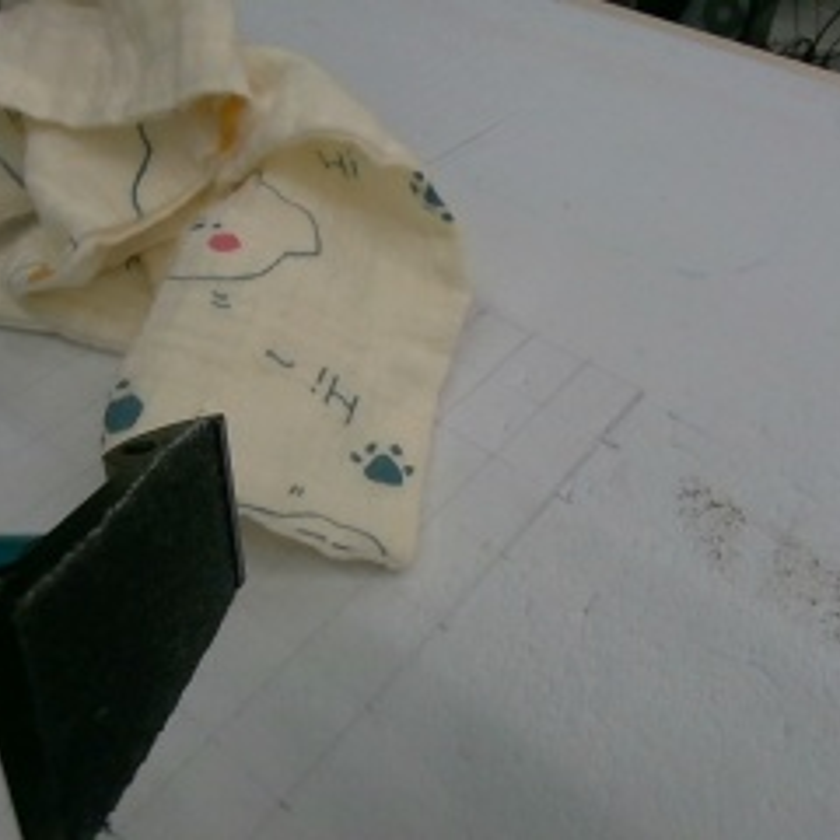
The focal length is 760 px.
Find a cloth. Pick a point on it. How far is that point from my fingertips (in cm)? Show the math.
Where the fingertips would meet: pixel (549, 463), depth ~ 11.2 cm
Cloth: pixel (173, 211), depth ~ 21.0 cm
Ahead = object depth - fingertip depth = 21.0 - 11.2 = 9.8 cm
Right of the fingertips ~ -9.6 cm
Down from the fingertips ~ -6.4 cm
Distance = sqrt(ahead**2 + right**2 + down**2) = sqrt(9.8**2 + (-9.6)**2 + (-6.4)**2) = 15.1 cm
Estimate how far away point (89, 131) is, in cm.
20.8
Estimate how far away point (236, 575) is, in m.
0.096
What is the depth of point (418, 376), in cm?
21.5
